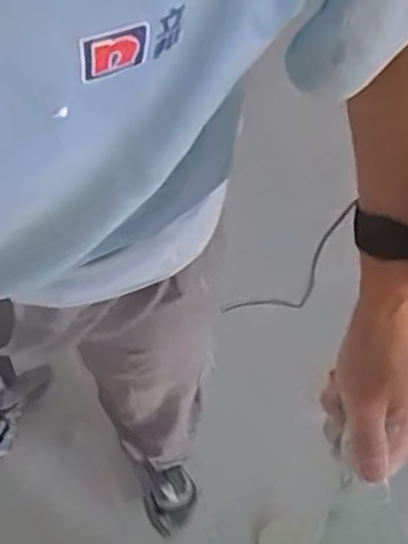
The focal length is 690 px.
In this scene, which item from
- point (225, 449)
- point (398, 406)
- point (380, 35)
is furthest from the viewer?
point (225, 449)

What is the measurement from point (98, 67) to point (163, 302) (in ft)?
1.328

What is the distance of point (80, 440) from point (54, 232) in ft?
3.346

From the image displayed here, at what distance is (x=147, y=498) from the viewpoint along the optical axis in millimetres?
1343

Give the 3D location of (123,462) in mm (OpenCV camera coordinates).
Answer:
(-161, 384, 1354)

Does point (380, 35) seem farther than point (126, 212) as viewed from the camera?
No

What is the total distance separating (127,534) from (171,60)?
3.882 feet

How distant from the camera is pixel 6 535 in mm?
1279

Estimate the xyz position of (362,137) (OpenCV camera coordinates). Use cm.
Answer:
(10.1, -8.5, 49.2)

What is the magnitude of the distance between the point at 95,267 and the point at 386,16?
0.984 ft

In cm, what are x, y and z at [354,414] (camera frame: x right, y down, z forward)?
(10.2, 9.9, 48.1)

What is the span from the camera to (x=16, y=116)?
295 mm

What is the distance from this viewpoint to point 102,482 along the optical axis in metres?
1.334

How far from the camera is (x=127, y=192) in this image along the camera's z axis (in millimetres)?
396

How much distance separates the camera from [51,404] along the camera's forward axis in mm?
1367

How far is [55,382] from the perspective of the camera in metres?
1.375

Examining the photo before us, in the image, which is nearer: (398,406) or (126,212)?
(126,212)

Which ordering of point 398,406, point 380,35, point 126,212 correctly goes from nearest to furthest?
1. point 380,35
2. point 126,212
3. point 398,406

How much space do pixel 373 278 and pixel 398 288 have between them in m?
0.021

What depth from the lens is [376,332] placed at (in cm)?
47.6

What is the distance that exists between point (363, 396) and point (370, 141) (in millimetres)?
167

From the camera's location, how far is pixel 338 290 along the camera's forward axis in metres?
1.037
